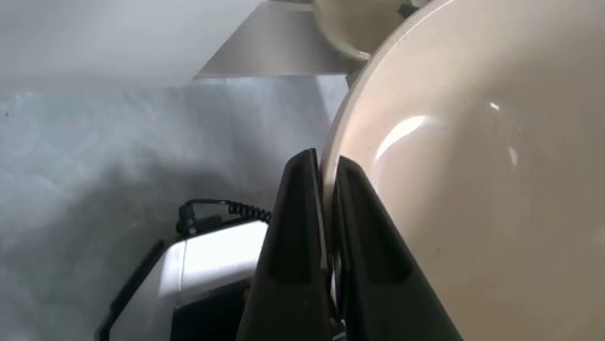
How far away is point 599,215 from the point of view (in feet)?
0.533

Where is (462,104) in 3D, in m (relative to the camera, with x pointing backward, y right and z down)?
(-0.171, 0.068, -0.028)

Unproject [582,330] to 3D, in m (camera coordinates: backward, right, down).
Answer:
(-0.153, 0.110, 0.063)

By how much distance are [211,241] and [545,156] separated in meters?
0.494

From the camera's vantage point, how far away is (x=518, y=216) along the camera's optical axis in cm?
17.5

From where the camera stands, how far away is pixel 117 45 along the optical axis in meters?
0.445

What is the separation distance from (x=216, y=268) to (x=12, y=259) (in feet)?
1.199

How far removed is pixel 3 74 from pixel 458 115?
0.534m

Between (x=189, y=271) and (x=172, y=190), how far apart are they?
262 millimetres

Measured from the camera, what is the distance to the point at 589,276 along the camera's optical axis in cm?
16.0

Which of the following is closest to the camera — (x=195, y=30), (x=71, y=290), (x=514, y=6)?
(x=514, y=6)

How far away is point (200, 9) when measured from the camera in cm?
39.5

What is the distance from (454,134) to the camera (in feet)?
0.577

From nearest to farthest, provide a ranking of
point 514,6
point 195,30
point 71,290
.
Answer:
point 514,6
point 195,30
point 71,290

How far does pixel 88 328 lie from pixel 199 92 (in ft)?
1.663

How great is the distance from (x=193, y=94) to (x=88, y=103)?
199mm

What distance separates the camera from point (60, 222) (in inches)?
26.97

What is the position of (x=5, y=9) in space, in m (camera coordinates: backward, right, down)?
(-0.313, -0.240, -0.130)

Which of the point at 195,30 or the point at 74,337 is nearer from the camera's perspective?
the point at 195,30

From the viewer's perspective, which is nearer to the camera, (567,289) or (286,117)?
(567,289)

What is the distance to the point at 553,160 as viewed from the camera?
0.559ft

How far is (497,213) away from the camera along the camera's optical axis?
0.177 meters
